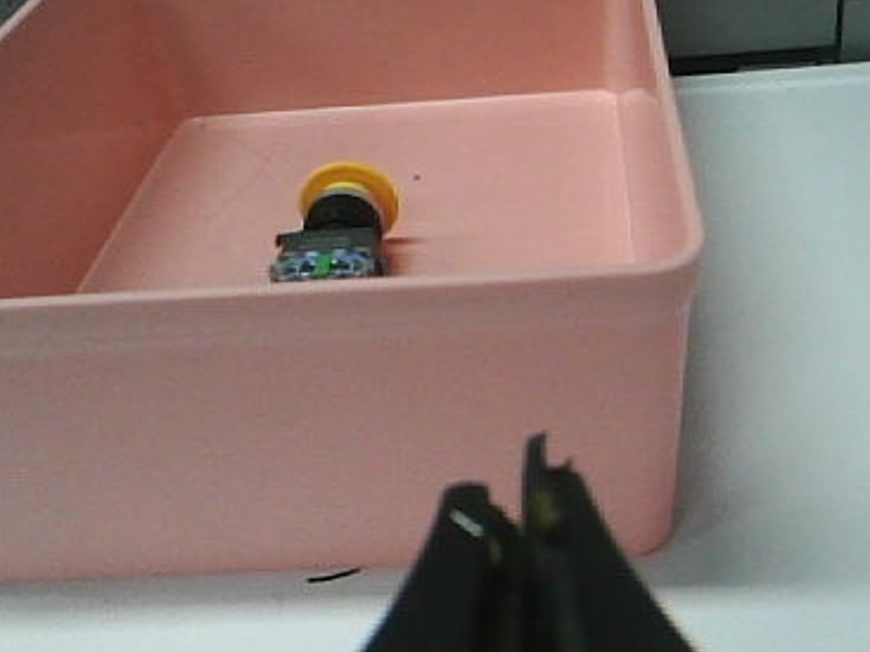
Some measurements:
On which side, left or right, of the fingers is the button near (333, 228)?
=> Should be left.
How far must you still advance to be level with the button near (333, 228)? Round it.
=> 30 centimetres or so.
Along the direction of approach, how far does the pink bin near (219, 397) lie ahead of the tips? Round it.
=> 16 centimetres forward.
